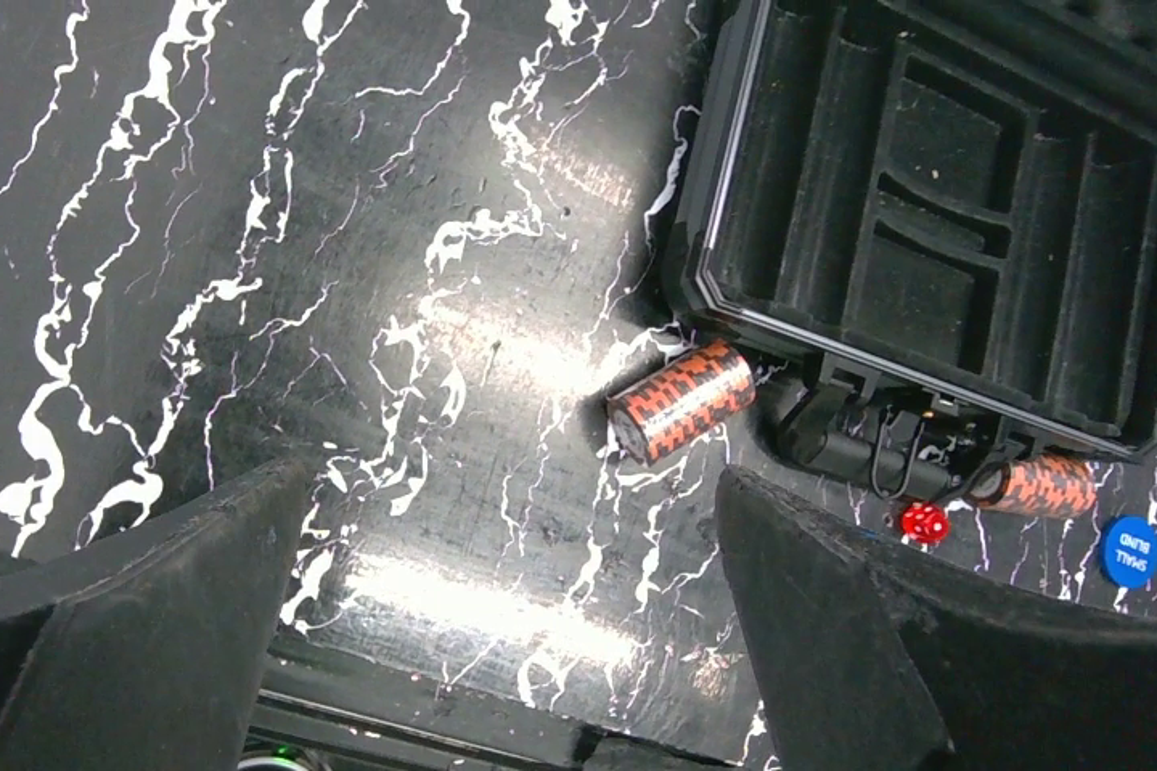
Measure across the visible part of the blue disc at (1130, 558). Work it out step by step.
True size ≈ 4.9 cm
Endpoints: (1130, 516), (1130, 588)
Size in pixels = 588 - 516 = 72 px
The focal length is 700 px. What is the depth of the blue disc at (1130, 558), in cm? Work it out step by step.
Depth = focal length · true size / size in pixels = 700 · 4.9 / 72 = 47.6 cm
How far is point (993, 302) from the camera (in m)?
0.410
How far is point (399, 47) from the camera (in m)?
0.344
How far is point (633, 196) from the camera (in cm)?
37.6
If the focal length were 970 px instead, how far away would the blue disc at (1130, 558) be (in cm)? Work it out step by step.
Depth = focal length · true size / size in pixels = 970 · 4.9 / 72 = 66.0 cm
